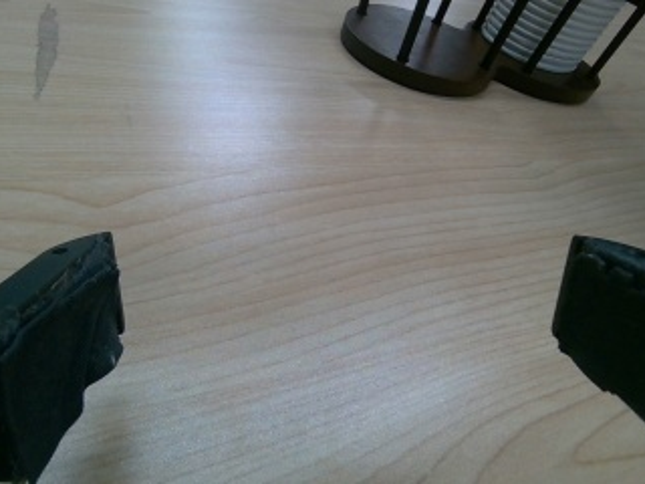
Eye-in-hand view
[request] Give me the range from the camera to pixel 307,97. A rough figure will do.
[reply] 231 mm
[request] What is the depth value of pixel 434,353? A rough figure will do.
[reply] 143 mm
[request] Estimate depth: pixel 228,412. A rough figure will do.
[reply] 111 mm
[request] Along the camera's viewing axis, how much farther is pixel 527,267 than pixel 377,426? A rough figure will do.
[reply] 64 mm
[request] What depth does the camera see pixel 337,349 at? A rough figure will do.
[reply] 133 mm
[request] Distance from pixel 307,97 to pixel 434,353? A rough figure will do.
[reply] 149 mm
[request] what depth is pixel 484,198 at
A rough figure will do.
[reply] 211 mm
